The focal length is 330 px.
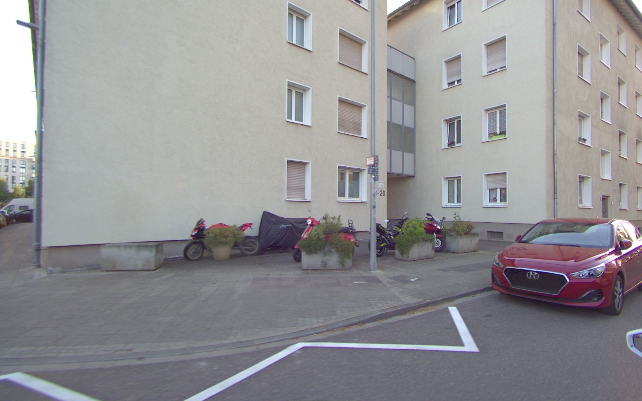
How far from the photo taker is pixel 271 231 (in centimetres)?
1021

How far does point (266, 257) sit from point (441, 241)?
6.03 meters

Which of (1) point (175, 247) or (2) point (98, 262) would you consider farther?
(1) point (175, 247)

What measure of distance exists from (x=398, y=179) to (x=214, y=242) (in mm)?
14829

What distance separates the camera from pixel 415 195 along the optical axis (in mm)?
19491

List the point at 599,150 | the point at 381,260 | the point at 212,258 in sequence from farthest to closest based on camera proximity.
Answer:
the point at 599,150 > the point at 381,260 > the point at 212,258

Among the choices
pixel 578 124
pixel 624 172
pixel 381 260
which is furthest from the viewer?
pixel 624 172

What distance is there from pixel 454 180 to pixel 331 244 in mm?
12178

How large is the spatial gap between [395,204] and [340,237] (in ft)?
42.7

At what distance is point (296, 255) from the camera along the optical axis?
916 cm

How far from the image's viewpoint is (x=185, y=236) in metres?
9.56

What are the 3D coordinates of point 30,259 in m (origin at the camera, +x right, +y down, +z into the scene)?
(-7.58, 1.40, 8.52)

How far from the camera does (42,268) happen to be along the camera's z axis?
7526 millimetres

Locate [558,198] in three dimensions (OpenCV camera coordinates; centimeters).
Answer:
(1066, -19, 1495)

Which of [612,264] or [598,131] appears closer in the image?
[612,264]

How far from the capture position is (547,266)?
17.1ft

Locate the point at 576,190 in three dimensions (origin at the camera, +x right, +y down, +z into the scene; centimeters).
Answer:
(1351, -63, 1755)

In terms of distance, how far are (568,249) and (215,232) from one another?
23.5ft

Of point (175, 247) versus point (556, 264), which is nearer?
point (556, 264)

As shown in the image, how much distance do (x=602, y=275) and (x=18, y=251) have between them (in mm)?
14445

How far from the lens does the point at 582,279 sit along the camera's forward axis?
196 inches

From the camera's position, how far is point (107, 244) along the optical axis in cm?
755

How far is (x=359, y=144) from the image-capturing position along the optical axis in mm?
14342
